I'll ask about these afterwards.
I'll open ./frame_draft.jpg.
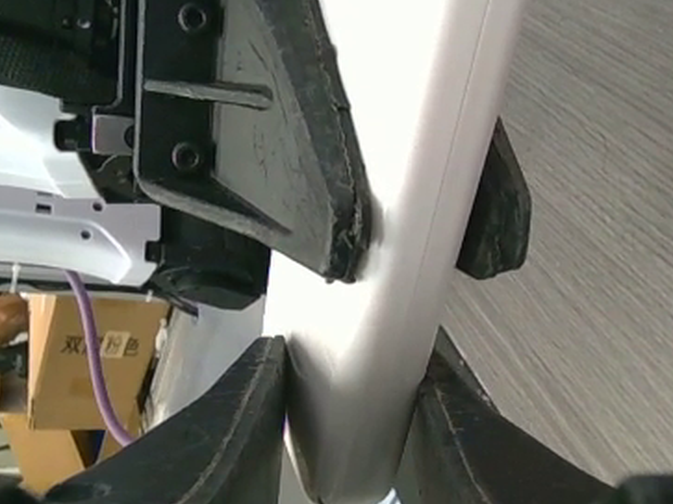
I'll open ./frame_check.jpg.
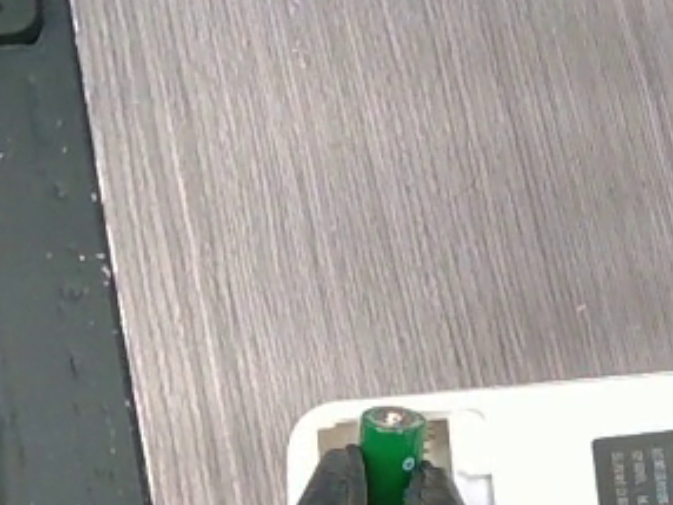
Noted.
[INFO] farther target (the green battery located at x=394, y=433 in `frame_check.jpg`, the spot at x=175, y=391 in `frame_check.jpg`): the spot at x=175, y=391 in `frame_check.jpg`
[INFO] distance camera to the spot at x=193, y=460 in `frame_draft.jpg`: 83 millimetres
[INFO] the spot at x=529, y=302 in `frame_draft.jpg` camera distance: 360 millimetres
